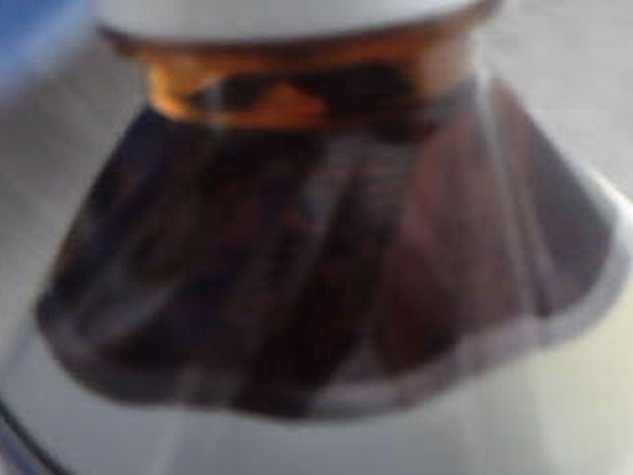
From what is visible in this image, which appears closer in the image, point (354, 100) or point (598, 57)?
point (354, 100)

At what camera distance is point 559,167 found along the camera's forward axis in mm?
442

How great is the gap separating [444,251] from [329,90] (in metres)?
0.019

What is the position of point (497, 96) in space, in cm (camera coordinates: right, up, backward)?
(8.0, 6.3, -39.2)

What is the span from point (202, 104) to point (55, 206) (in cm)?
17.6

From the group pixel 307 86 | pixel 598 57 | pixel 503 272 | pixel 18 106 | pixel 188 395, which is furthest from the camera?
pixel 598 57

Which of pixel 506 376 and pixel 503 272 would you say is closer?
pixel 506 376

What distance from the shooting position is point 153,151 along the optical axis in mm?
82

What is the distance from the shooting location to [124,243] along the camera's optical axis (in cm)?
7.7

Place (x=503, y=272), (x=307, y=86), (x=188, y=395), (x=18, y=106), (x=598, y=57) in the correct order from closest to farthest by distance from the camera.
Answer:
(x=188, y=395), (x=307, y=86), (x=503, y=272), (x=18, y=106), (x=598, y=57)

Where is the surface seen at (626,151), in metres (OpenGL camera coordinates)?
(0.195, 0.054, -0.548)

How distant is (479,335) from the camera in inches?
2.99

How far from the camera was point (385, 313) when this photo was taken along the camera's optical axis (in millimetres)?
71

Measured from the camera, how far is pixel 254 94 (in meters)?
0.082

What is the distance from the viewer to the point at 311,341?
0.227 ft

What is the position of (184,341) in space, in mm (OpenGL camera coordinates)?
(-10, -8, -66)

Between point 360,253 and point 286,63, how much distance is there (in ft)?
0.064

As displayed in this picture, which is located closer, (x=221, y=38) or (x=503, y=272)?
(x=221, y=38)

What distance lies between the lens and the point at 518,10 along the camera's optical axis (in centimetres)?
41.2

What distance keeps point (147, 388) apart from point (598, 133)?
486mm

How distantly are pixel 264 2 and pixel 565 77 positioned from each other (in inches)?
16.26

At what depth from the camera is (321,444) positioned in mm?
65
